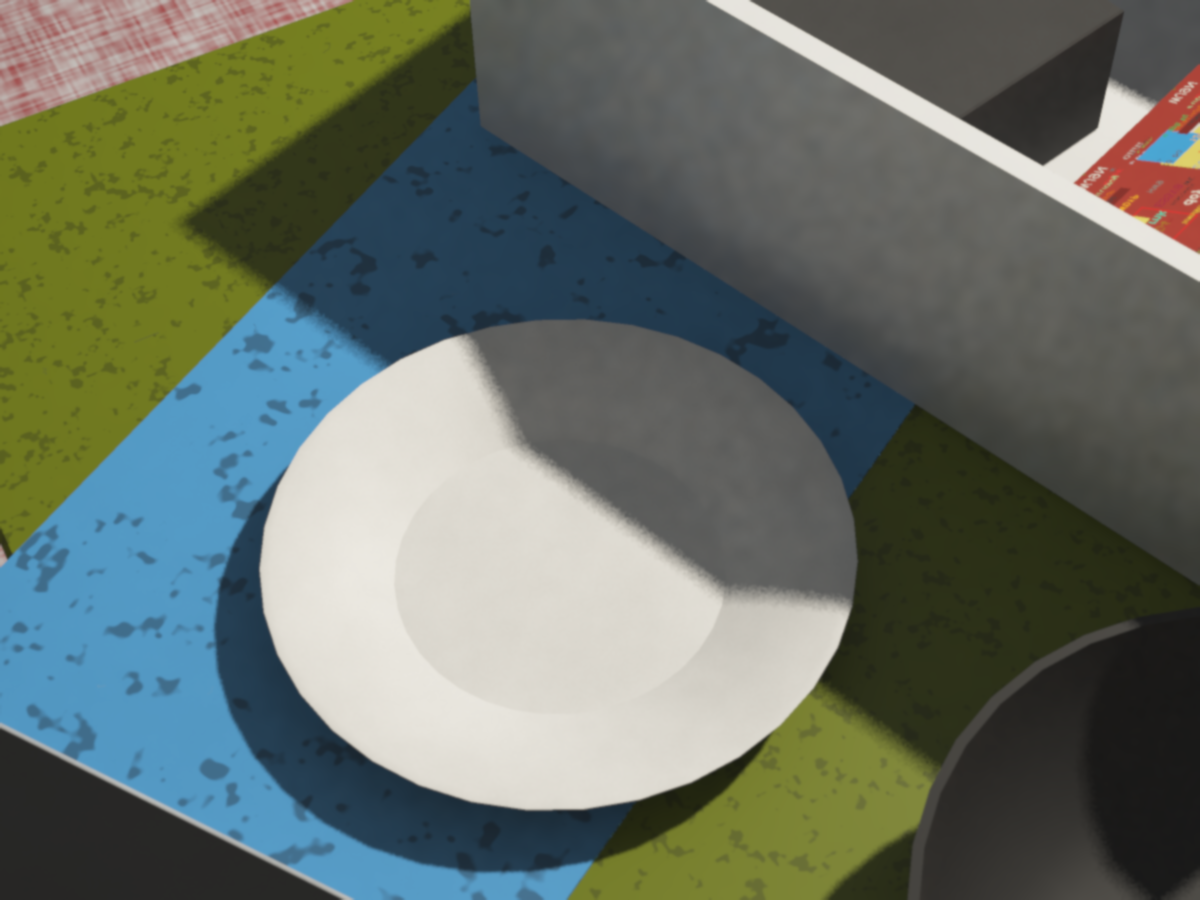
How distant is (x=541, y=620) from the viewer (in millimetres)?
660

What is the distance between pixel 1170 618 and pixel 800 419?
0.141 metres

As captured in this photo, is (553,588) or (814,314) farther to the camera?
(814,314)

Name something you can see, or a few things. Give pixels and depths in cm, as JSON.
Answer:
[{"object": "plate", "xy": [558, 564], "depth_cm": 67.3}]

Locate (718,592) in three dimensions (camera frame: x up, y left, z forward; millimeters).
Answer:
(-44, -37, 665)

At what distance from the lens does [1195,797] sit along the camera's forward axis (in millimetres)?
613

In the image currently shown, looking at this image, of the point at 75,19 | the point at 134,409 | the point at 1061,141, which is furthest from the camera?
the point at 75,19

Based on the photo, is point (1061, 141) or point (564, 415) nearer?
point (564, 415)

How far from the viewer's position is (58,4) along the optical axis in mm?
1931

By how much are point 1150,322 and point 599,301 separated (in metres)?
0.207

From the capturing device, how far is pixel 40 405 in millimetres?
723

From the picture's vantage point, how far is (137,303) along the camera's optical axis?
0.750m

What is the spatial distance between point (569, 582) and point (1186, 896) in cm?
20.4

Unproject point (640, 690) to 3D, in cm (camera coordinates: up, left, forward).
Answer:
(-7.2, -1.2, 64.4)

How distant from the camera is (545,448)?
70.1cm

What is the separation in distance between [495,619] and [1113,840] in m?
0.194

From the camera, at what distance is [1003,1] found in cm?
74.6

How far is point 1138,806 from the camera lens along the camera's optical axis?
2.004ft
